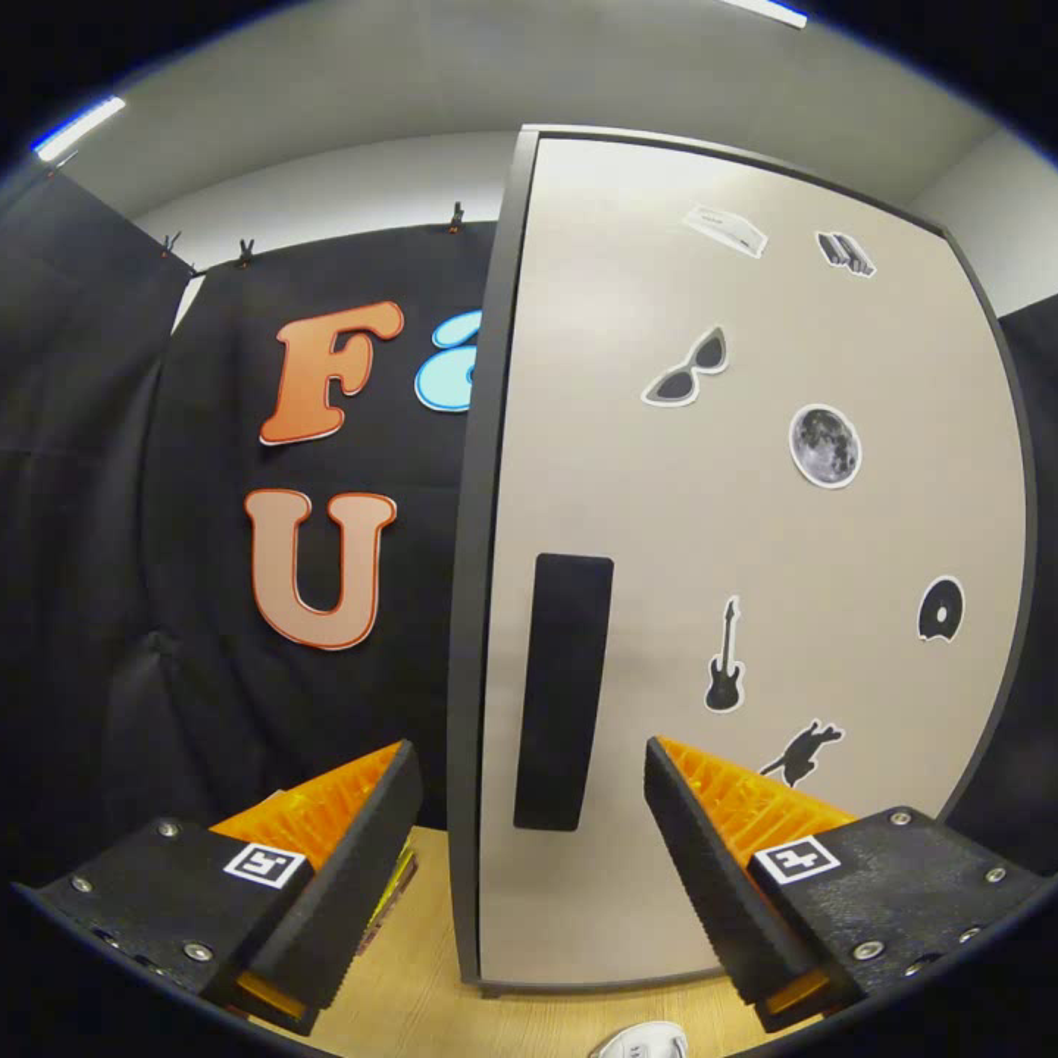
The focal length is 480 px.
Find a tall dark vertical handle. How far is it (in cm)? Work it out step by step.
Location: (573, 575)
Opposite edges: (525, 689), (598, 696)
Size in pixels = sqrt((598 - 525)^2 + (696 - 689)^2) = 73 px
Real size ≈ 3.2 cm
Depth = focal length * real size / size in pixels = 480 * 3.2 / 73 = 21.0 cm
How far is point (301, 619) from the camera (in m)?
0.76
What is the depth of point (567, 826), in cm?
20.5
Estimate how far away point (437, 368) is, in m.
0.75
